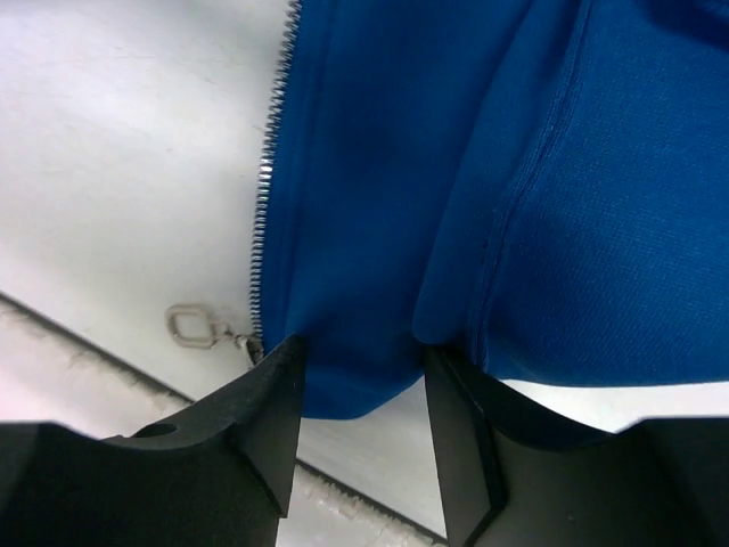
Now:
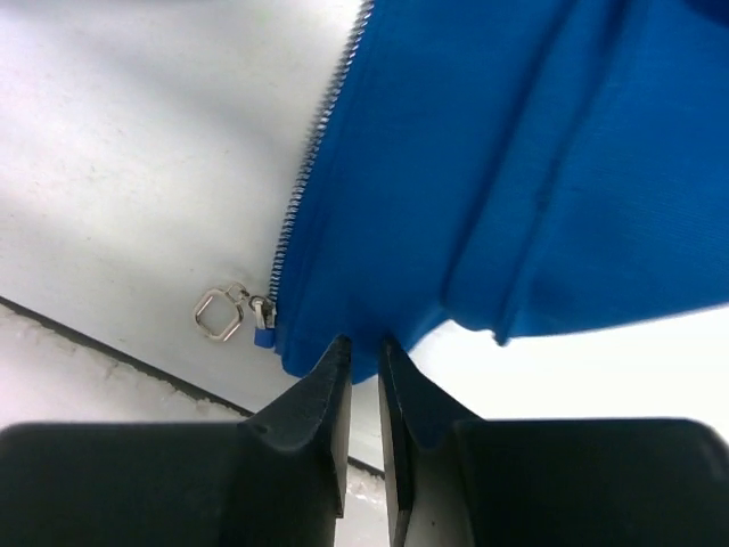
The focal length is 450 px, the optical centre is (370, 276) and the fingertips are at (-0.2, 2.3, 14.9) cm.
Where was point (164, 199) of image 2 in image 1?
[118, 200]
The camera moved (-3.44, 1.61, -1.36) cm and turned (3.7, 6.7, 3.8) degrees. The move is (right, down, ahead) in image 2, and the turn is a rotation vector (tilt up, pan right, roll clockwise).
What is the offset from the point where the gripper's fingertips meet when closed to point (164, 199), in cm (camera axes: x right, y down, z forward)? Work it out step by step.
Match in image 1: (118, 200)
Lens distortion: small
Corrected for the turn = (118, 200) rotated by (-3.7, -6.7, -3.8) degrees = (42, 245)
Parallax in x = 42 - 164 = -122 px
Pixels from centre = 42 - 370 = -328 px
Depth = (focal length × move right - pixels from centre × move ahead) / parallax = (450 × (-3.44) - (-328) × (-1.36)) / (-122) = (-1548 - 446.08) / (-122) = -1994.08 / (-122) = 16.3 cm
Right of the camera = (x - centre x) × depth / focal length = (164 - 370) × 16.3 / 450 = -7.5 cm
Down from the camera = (y - centre y) × depth / focal length = (199 - 276) × 16.3 / 450 = -2.8 cm
From the fingertips = (right, down, depth) - fingertips = (-7.5, -2.8, 16.3) - (-0.2, 2.3, 14.9) = (-7.3, -5.1, 1.4) cm
Between the fingers? no
